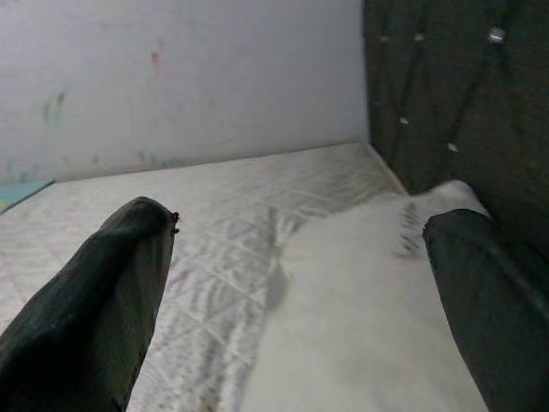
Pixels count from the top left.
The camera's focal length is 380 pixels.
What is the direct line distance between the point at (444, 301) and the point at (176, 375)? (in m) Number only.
0.505
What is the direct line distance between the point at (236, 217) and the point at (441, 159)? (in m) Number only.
0.492
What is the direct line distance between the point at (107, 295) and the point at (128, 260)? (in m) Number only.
0.009
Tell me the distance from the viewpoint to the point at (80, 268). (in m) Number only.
0.065
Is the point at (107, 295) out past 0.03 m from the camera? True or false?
true
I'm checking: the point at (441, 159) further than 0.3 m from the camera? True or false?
true
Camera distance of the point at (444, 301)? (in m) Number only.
0.098
